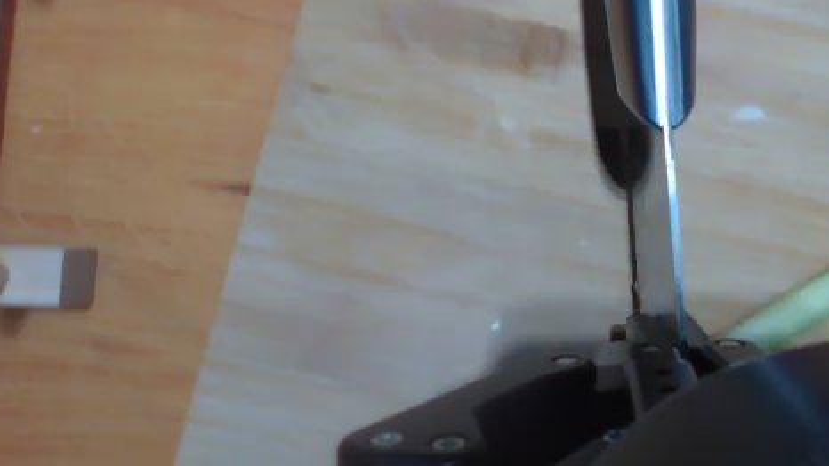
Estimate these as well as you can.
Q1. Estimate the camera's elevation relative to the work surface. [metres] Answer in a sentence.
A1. The lens's height over the work surface is 0.281 metres.

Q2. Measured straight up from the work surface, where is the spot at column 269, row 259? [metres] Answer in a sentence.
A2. The spot at column 269, row 259 is 0.016 metres above the work surface.

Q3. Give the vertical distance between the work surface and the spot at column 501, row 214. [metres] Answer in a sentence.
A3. Relative to the work surface, the height of the spot at column 501, row 214 is 0.015 metres.

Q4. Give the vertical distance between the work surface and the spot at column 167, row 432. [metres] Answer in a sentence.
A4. Relative to the work surface, the height of the spot at column 167, row 432 is 0.000 metres.

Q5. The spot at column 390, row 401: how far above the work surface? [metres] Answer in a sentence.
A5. Relative to the work surface, the height of the spot at column 390, row 401 is 0.015 metres.

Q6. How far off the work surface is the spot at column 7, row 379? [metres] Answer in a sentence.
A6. Measured up from the work surface, the spot at column 7, row 379 is at 0.000 metres.

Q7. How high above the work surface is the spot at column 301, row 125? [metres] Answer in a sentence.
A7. Relative to the work surface, the height of the spot at column 301, row 125 is 0.016 metres.

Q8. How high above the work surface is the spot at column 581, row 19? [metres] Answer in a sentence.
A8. Relative to the work surface, the height of the spot at column 581, row 19 is 0.016 metres.

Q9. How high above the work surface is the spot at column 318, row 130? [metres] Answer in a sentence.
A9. Relative to the work surface, the height of the spot at column 318, row 130 is 0.016 metres.

